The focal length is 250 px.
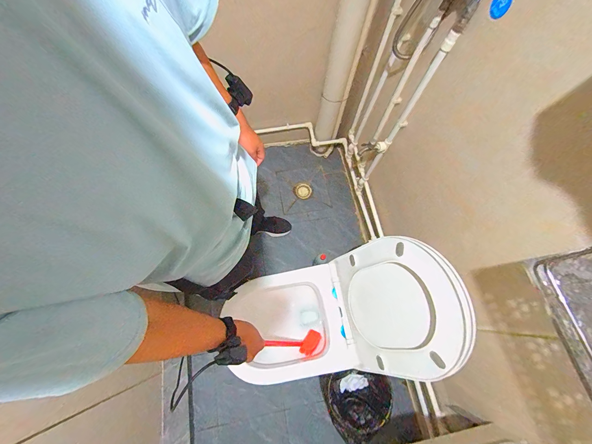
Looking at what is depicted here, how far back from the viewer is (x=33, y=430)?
54.1cm

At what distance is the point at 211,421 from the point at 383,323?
910 mm

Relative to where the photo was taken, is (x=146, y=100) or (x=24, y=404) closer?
(x=146, y=100)

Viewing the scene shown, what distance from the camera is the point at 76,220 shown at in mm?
192

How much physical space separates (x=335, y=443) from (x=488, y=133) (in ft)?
4.27

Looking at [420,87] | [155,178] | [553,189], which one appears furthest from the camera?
[420,87]

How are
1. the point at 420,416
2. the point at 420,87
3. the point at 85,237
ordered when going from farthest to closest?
the point at 420,416, the point at 420,87, the point at 85,237

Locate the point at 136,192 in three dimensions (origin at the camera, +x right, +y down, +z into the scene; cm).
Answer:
(-14.7, -2.7, 22.9)

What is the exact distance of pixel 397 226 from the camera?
102.2 centimetres

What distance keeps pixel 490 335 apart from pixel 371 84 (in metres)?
0.94

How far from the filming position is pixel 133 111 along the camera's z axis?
201 millimetres

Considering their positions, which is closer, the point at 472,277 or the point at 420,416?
the point at 472,277

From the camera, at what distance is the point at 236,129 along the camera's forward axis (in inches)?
15.93

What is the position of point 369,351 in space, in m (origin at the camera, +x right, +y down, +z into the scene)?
(0.225, 0.393, 0.760)

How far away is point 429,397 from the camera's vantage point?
96.8 cm

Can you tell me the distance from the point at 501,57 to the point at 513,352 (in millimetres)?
690

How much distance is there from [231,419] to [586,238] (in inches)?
52.86

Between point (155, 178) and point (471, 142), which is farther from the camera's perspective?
point (471, 142)

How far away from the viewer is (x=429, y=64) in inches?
26.80

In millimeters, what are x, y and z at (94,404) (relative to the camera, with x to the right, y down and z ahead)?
(-562, 508, 695)

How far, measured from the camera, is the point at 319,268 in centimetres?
93.4

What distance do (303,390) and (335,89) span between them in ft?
4.62

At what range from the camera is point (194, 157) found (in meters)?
0.28
